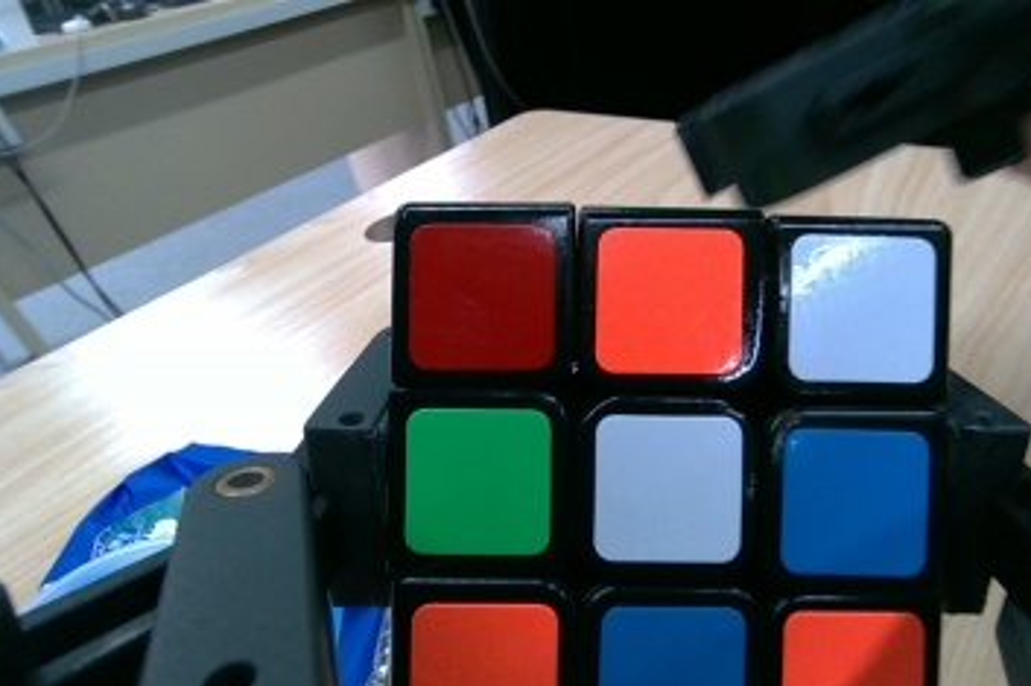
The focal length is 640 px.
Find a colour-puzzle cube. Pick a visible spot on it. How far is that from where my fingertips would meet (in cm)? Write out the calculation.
Where the fingertips would meet: at (623, 386), depth ~ 11.2 cm
Colour-puzzle cube: at (670, 451), depth ~ 7.1 cm
Forward = object depth - fingertip depth = 7.1 - 11.2 = -4.1 cm
Right of the fingertips ~ 0.1 cm
Down from the fingertips ~ 0.5 cm
Distance = sqrt(forward**2 + right**2 + down**2) = sqrt((-4.1)**2 + 0.1**2 + 0.5**2) = 4.1 cm
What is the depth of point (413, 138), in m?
1.848
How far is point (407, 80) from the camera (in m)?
1.740
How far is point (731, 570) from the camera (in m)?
0.072
